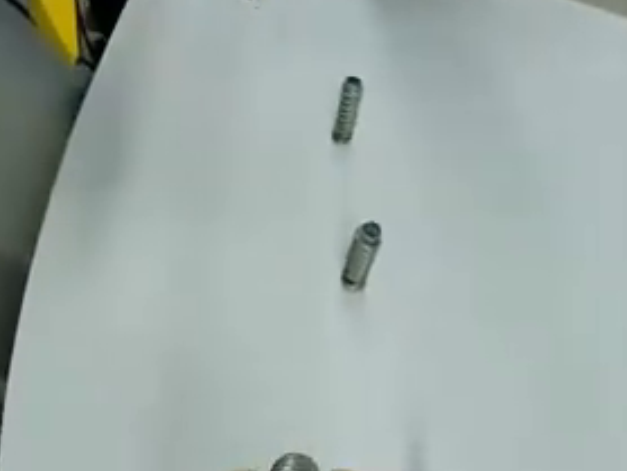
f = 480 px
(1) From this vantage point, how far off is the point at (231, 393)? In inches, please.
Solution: 10.1
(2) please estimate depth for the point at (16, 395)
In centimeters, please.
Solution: 23.7
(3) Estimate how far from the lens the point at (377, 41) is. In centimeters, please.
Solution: 45.4
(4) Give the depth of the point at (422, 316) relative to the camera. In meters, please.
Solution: 0.294
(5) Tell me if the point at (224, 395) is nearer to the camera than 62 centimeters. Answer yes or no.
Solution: yes
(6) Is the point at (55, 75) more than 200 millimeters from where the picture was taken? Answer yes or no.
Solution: yes
